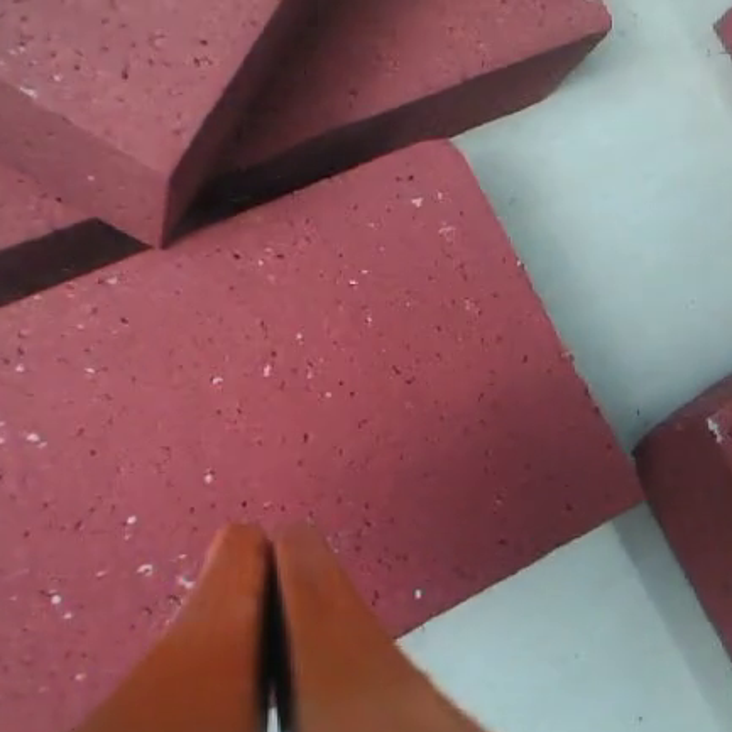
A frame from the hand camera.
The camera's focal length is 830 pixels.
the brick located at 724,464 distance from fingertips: 6.5 inches
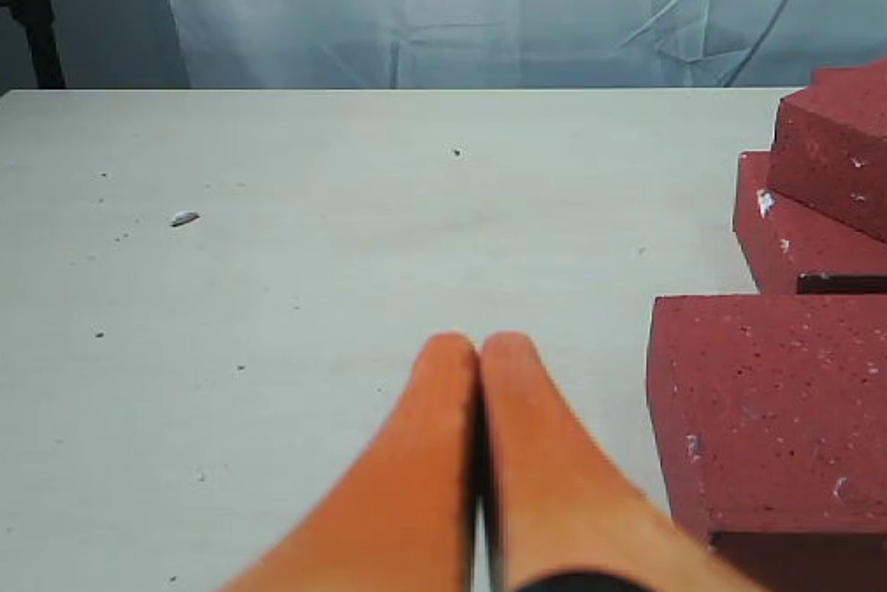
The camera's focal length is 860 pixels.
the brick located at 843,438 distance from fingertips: 9.0 inches
